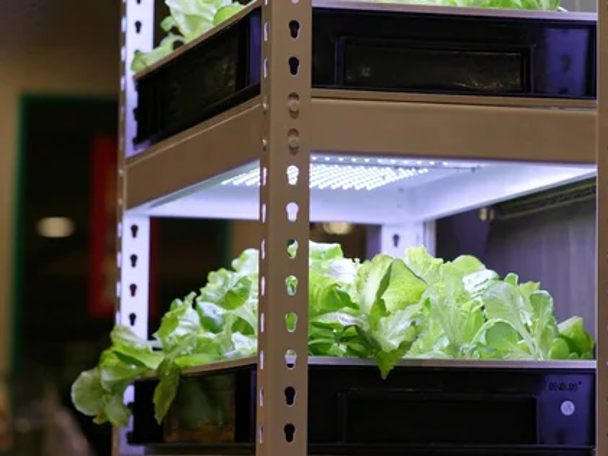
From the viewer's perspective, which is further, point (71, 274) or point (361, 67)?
point (71, 274)

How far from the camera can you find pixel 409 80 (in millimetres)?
1387

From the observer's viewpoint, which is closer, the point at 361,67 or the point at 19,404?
the point at 361,67

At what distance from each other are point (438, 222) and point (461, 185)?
0.30 meters

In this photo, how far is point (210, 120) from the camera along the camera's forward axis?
1536 millimetres

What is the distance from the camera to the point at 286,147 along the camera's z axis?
1309 millimetres

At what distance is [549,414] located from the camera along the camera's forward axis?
139cm

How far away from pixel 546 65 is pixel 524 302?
257 mm

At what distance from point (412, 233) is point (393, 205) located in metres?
0.07

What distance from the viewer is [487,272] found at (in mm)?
1532

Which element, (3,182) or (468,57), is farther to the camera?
(3,182)

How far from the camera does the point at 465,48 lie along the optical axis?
1.40 meters

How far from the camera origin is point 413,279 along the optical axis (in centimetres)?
140

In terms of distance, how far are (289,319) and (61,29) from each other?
3526 millimetres

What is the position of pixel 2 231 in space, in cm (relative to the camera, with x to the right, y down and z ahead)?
(-101, 1, 455)

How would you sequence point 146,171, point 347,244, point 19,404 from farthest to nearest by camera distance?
point 19,404
point 347,244
point 146,171

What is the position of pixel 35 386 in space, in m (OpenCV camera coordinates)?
(-0.88, 0.52, 4.45)

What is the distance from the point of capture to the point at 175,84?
171 centimetres

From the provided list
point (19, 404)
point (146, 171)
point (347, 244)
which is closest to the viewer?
point (146, 171)

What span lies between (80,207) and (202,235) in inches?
18.3

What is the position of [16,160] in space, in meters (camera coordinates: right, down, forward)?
(-0.98, -0.23, 4.61)

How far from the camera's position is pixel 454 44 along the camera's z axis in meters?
1.39

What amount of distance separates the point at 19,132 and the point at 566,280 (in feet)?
10.4
